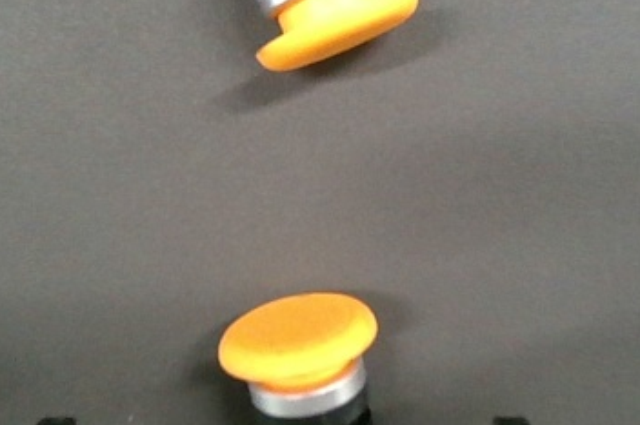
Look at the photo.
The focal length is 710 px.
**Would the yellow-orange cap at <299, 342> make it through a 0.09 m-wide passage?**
yes

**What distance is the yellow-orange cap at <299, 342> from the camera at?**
16.7 cm

